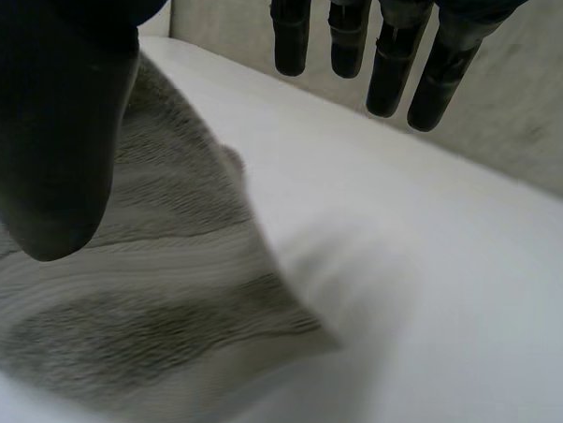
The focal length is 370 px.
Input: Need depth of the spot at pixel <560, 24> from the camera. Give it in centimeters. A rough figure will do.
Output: 47 centimeters.
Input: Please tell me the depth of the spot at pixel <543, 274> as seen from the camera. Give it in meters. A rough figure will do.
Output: 0.36 meters.
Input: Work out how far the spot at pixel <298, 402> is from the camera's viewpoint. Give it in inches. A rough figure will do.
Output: 8 inches.
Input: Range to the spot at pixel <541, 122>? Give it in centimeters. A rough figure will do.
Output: 52 centimeters.
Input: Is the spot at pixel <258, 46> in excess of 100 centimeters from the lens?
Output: Nope.
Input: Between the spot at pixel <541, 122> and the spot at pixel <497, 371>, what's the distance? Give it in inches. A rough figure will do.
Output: 16 inches.
